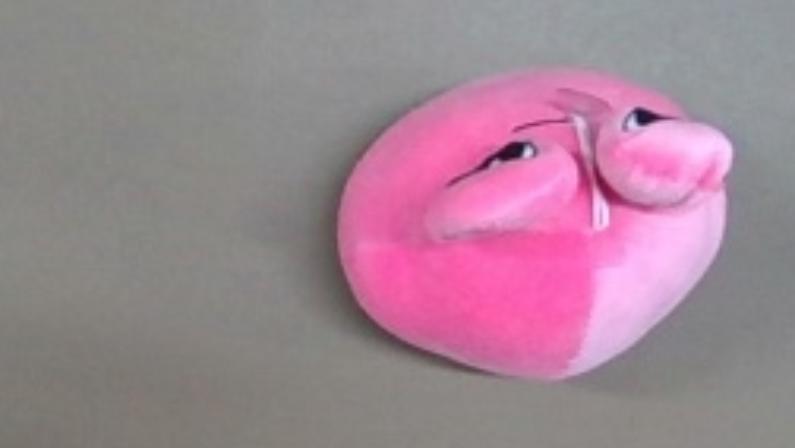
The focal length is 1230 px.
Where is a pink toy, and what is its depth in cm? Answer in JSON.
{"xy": [534, 216], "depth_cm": 49.9}
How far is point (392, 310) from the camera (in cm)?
60.7
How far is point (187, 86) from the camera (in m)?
0.672
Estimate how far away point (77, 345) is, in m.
0.694
